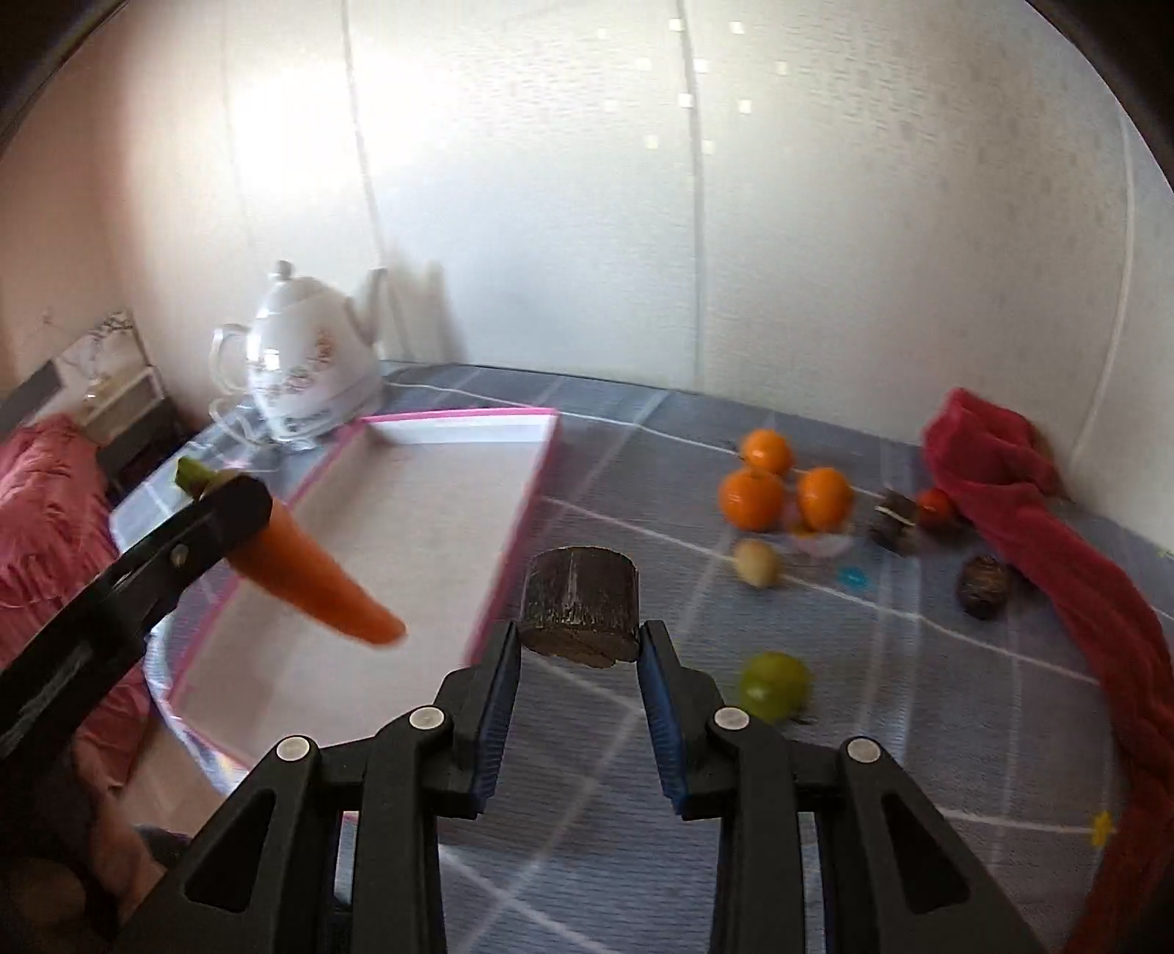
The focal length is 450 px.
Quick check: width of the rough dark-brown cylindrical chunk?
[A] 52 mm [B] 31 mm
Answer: [B] 31 mm
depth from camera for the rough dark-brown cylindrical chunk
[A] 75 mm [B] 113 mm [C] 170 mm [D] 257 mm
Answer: [B] 113 mm
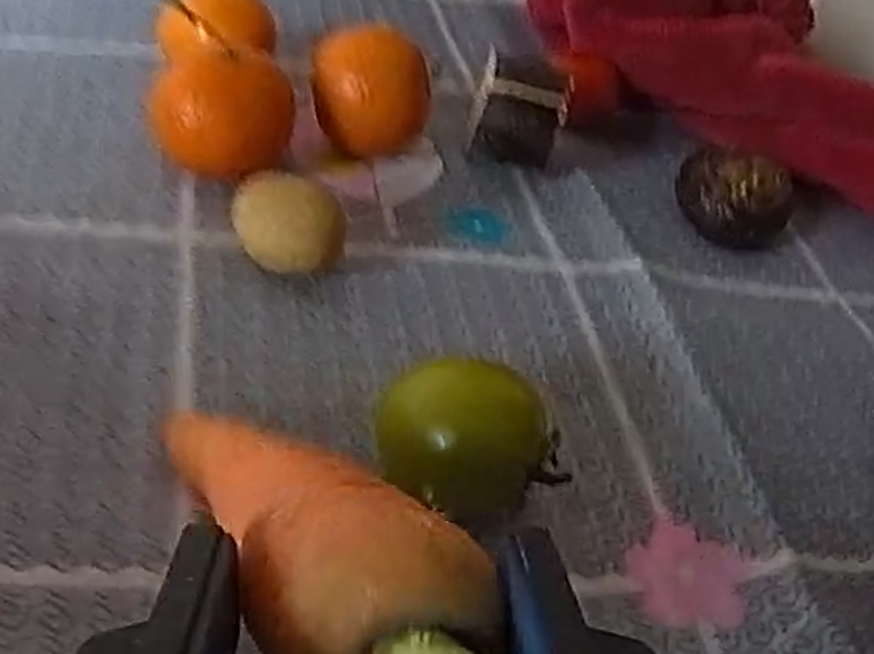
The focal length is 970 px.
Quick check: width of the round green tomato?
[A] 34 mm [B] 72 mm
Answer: [A] 34 mm
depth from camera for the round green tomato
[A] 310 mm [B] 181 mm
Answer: [B] 181 mm
